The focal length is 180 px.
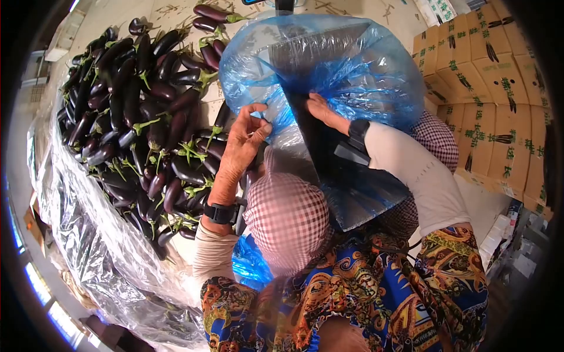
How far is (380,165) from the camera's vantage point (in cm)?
29.2

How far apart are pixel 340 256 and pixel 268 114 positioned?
0.299 m

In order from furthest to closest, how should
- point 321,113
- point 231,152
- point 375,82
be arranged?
point 321,113 → point 231,152 → point 375,82

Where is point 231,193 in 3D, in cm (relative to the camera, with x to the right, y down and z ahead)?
(-9.4, 4.9, 31.7)

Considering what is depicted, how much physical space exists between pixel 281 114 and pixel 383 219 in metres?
0.325

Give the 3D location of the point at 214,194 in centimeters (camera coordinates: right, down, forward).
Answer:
(-12.1, 5.1, 30.1)

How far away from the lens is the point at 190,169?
0.557 m

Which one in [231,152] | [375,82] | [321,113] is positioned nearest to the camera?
[375,82]

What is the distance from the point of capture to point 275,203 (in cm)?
19.4

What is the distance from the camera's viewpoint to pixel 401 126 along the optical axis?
0.280m

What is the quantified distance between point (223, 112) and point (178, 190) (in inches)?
12.21

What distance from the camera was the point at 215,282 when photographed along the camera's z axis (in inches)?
9.98

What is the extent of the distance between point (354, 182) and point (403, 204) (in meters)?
0.128

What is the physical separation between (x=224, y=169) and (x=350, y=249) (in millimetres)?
266

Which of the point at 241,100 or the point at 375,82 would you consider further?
the point at 241,100

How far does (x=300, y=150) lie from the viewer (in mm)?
329

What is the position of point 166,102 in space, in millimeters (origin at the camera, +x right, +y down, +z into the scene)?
(-406, -221, 505)

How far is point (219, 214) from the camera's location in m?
0.301

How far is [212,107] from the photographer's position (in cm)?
59.6

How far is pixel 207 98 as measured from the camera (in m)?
0.584

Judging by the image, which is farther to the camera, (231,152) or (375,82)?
(231,152)

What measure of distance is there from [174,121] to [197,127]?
3.80 inches
